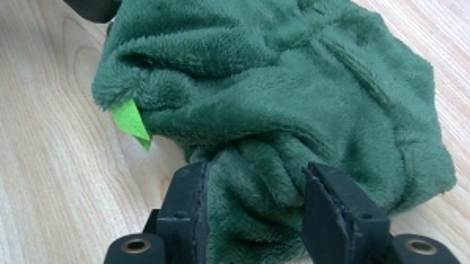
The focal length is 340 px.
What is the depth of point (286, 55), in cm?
13.9
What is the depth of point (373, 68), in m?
0.137
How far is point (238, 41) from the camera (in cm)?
12.8
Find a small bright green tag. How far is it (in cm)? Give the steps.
Location: (131, 121)
Endpoints: (120, 103), (142, 147)
Size in the image = √((142 - 120)² + (147 - 103)²) = 49 px
Real size ≈ 2.0 cm
Distance from the camera = focal length × real size / size in the image = 340 × 2.0 / 49 = 13.9 cm
